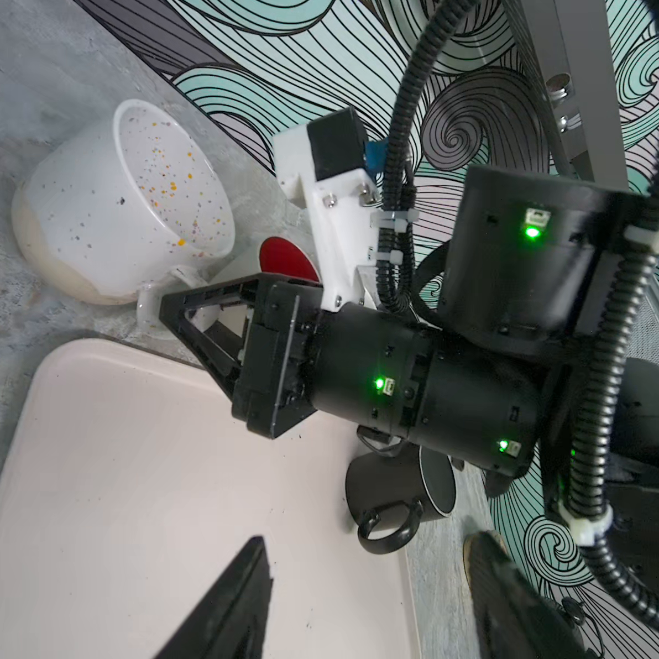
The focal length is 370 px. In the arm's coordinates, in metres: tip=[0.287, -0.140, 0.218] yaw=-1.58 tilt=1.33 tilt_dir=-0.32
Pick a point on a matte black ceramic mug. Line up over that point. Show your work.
Matte black ceramic mug: pixel (399, 489)
Going straight down, the gripper lands at: (46, 622)
Offset right in the image ≈ 0.237 m
Offset up in the image ≈ 0.114 m
Image right, in the arm's axes = (cos(yaw), sin(yaw)) = (cos(-1.58), sin(-1.58)) = (-0.009, -1.000)
Image up, in the arm's axes = (-sin(yaw), cos(yaw)) = (1.000, -0.009)
Move = offset right × image right + offset up × image up = 0.237 × (-0.009, -1.000) + 0.114 × (1.000, -0.009) = (0.112, -0.238) m
Target = tip + move = (0.287, -0.140) + (0.112, -0.238) = (0.399, -0.378) m
Length of the move = √(0.112² + (-0.238)²) = 0.263 m
Already lined up (within 0.02 m)? 0.263 ≥ 0.02, so no
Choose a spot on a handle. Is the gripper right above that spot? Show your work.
Handle: pixel (396, 540)
Going straight down, the gripper lands at: (46, 622)
Offset right in the image ≈ 0.227 m
Offset up in the image ≈ 0.069 m
Image right, in the arm's axes = (cos(yaw), sin(yaw)) = (cos(-1.58), sin(-1.58)) = (-0.009, -1.000)
Image up, in the arm's axes = (-sin(yaw), cos(yaw)) = (1.000, -0.009)
Move = offset right × image right + offset up × image up = 0.227 × (-0.009, -1.000) + 0.069 × (1.000, -0.009) = (0.067, -0.228) m
Target = tip + move = (0.287, -0.140) + (0.067, -0.228) = (0.354, -0.368) m
Length of the move = √(0.067² + (-0.228)²) = 0.238 m
Lined up (within 0.02 m)? 0.238 ≥ 0.02, so no
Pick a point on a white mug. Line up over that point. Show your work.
White mug: pixel (119, 208)
Going straight down, the gripper lands at: (46, 622)
Offset right in the image ≈ -0.077 m, ignoring height (the point only appears right of the landing spot because of the viewpoint)
Offset up in the image ≈ 0.146 m
Image right, in the arm's axes = (cos(yaw), sin(yaw)) = (cos(-1.58), sin(-1.58)) = (-0.009, -1.000)
Image up, in the arm's axes = (-sin(yaw), cos(yaw)) = (1.000, -0.009)
Move = offset right × image right + offset up × image up = -0.077 × (-0.009, -1.000) + 0.146 × (1.000, -0.009) = (0.147, 0.076) m
Target = tip + move = (0.287, -0.140) + (0.147, 0.076) = (0.434, -0.064) m
Length of the move = √(0.147² + 0.076²) = 0.165 m
Already lined up (within 0.02 m)? 0.165 ≥ 0.02, so no
